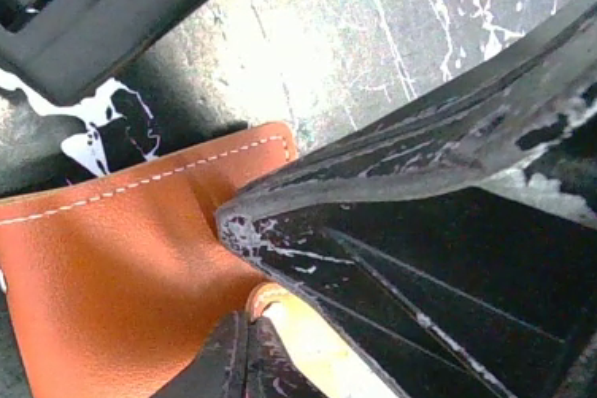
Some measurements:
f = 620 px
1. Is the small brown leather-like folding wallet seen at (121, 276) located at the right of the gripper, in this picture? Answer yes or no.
No
